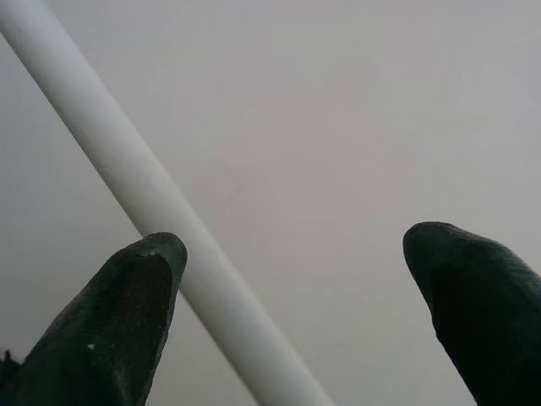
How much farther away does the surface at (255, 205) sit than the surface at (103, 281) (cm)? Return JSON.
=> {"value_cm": 30.4}
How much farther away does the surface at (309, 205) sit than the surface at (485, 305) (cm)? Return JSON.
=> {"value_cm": 31.4}
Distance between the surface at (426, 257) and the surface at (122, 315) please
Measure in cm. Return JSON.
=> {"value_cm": 7.2}
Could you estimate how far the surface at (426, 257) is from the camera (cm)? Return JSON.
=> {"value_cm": 8.8}
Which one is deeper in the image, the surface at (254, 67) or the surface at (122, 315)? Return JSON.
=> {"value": "surface at (254, 67)"}
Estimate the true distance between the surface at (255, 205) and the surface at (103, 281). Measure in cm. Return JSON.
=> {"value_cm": 30.5}
